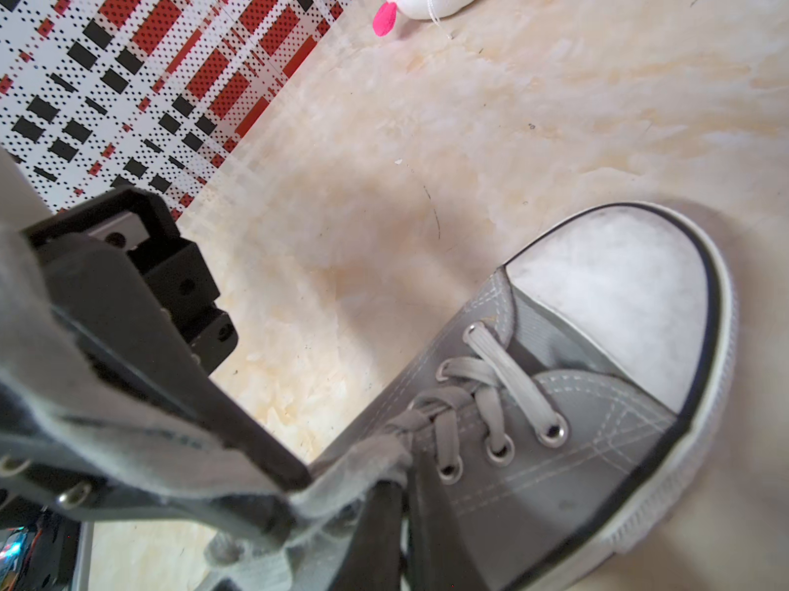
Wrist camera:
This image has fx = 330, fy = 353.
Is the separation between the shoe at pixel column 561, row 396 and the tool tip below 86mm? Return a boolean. true
